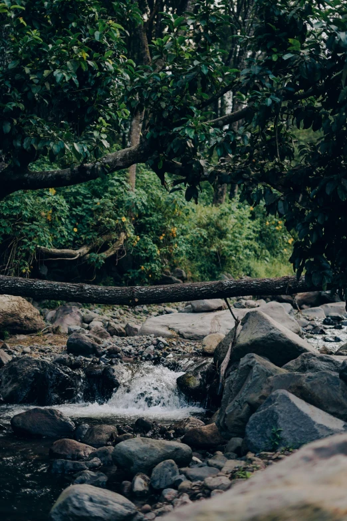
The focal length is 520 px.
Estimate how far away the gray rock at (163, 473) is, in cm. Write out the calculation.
Opposite edges: (165, 460), (165, 488)
Actual size ≈ 24.7 cm
Size in pixels = 488 − 460 = 28 px
Depth = focal length × actual size / size in pixels = 520 × 24.7 / 28 = 458.7 cm
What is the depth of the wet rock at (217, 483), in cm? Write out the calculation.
Opposite edges: (203, 483), (231, 482)
Actual size ≈ 22.0 cm
Size in pixels = √((231 − 203)² + (483 − 482)²) = 28 px
Depth = focal length × actual size / size in pixels = 520 × 22.0 / 28 = 408.6 cm
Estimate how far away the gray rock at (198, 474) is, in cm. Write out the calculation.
Opposite edges: (184, 475), (219, 471)
Actual size ≈ 30.5 cm
Size in pixels = √((219 − 184)² + (475 − 471)²) = 35 px
Depth = focal length × actual size / size in pixels = 520 × 30.5 / 35 = 453.1 cm
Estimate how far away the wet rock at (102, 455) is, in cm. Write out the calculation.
Opposite edges: (89, 456), (112, 456)
Actual size ≈ 22.3 cm
Size in pixels = 112 − 89 = 23 px
Depth = focal length × actual size / size in pixels = 520 × 22.3 / 23 = 504.2 cm
